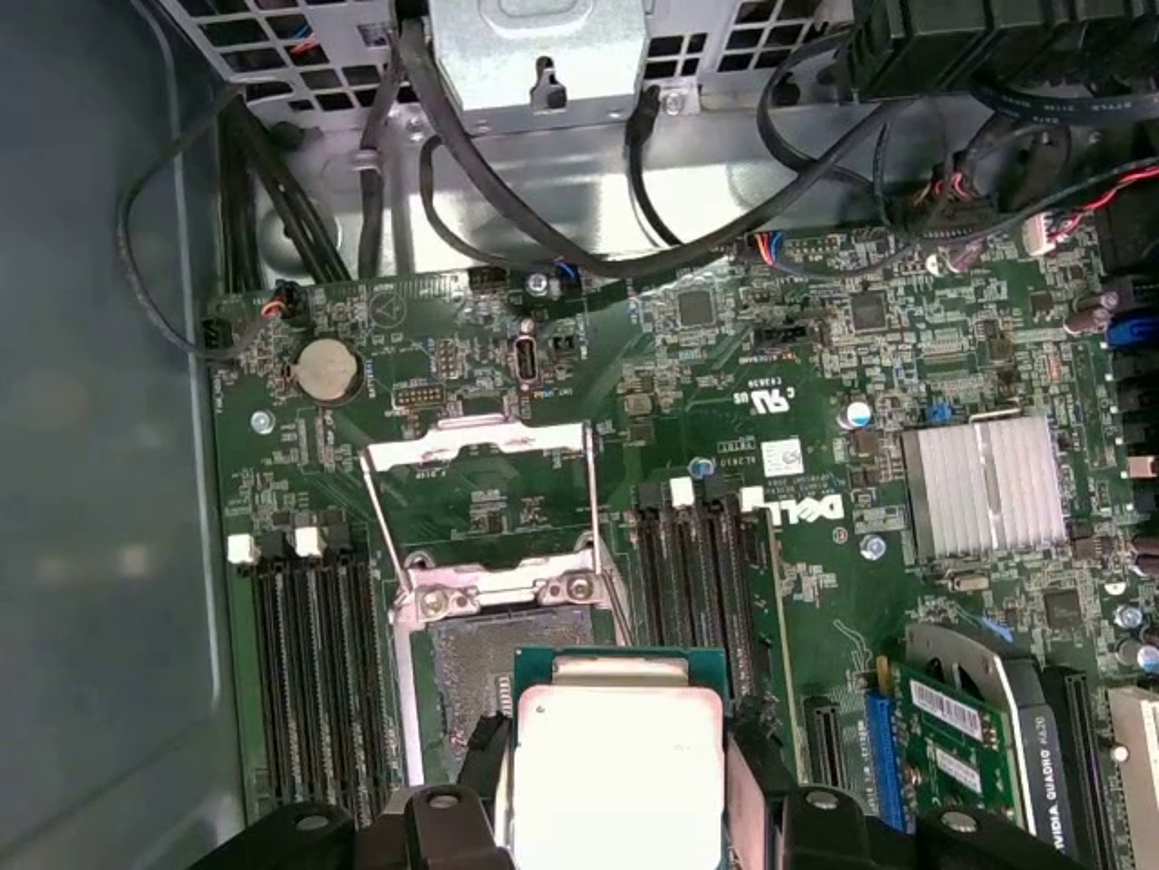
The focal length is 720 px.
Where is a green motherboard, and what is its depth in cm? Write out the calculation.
Position in the image: (710, 379)
Edges: (232, 569), (1130, 511)
Apparent span = √((1130 - 232)² + (569 - 511)²) = 900 px
True span ≈ 29.7 cm
Depth = focal length · true span / apparent span = 720 · 29.7 / 900 = 23.8 cm
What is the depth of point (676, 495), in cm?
22.1
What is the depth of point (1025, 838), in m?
0.099
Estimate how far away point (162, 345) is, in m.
0.215
